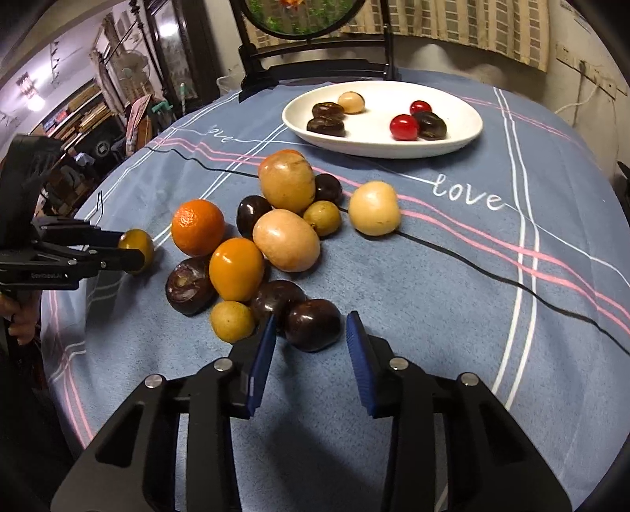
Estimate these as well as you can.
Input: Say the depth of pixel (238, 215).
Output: ~7.1 inches
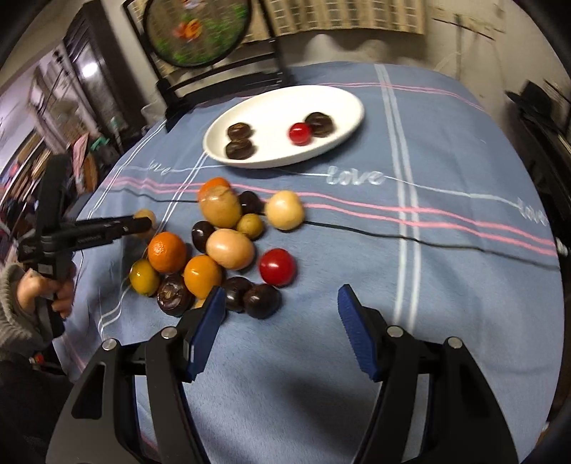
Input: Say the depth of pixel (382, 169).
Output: ~9.0 inches
